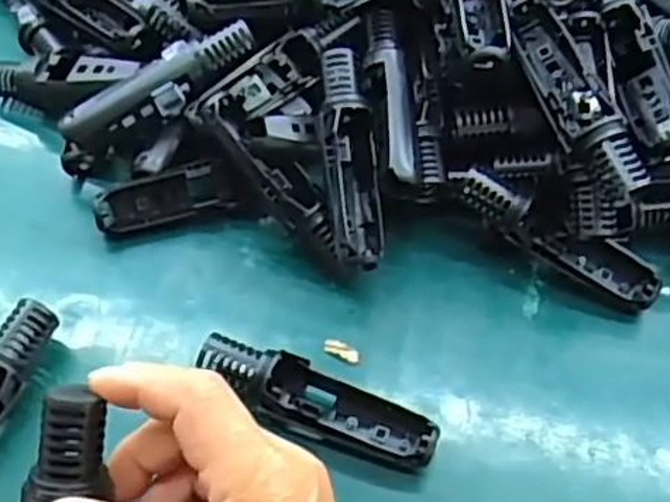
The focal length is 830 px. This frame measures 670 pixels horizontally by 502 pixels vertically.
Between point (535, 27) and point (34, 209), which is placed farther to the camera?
point (34, 209)

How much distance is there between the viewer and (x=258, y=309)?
459mm

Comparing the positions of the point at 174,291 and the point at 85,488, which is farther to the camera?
the point at 174,291

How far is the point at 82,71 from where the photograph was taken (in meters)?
0.511

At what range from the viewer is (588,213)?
432 mm

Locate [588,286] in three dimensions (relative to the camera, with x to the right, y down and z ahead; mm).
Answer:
(143, 20, 461)

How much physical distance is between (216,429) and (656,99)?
31.1 centimetres

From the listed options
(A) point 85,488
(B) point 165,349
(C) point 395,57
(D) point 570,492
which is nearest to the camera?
(A) point 85,488

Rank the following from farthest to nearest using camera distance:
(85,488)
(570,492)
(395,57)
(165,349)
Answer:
(395,57), (165,349), (570,492), (85,488)

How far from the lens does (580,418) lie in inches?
16.44

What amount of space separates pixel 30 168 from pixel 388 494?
0.987 feet

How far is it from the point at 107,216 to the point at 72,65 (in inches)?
4.20

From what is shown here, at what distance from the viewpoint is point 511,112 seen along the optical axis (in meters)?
0.460

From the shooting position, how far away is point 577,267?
459mm

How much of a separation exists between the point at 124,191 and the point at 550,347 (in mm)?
258

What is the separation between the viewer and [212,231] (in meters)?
0.490

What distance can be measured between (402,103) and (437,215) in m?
0.077

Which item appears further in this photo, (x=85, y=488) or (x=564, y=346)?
(x=564, y=346)

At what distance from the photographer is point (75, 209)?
0.504 metres

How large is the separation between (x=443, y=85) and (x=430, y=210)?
3.00 inches

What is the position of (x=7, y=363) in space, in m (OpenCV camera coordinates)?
(-0.158, 0.054, 0.403)

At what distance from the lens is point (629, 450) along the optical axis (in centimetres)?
40.6

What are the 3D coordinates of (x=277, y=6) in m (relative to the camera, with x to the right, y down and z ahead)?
(-0.035, -0.150, 0.506)
